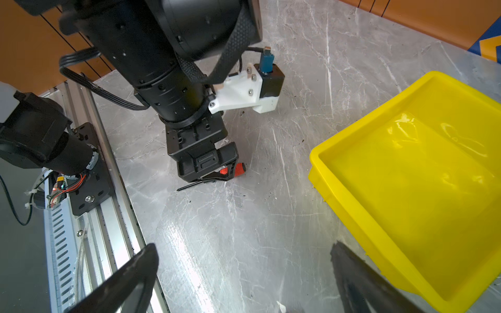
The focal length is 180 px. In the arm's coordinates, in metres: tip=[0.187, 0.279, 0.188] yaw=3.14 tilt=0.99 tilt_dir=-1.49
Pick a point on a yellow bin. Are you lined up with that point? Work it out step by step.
Yellow bin: at (406, 174)
Spot straight below the gripper: (260, 255)
Error right in the picture ≈ 0.228 m
Error up in the picture ≈ 0.097 m
Picture right, in the arm's axes = (cos(yaw), sin(yaw)) = (cos(3.14), sin(3.14)) = (-1.000, 0.002)
Picture up, in the arm's axes = (-sin(yaw), cos(yaw)) = (-0.002, -1.000)
Move = error right · picture right + error up · picture up = 0.228 · (-1.000, 0.002) + 0.097 · (-0.002, -1.000) = (-0.228, -0.097) m
Goal = tip + move = (0.187, 0.279) + (-0.228, -0.097) = (-0.041, 0.182) m
Length of the move = √((-0.228)² + (-0.097)²) = 0.248 m
Lined up (within 0.02 m)? 0.248 ≥ 0.02, so no
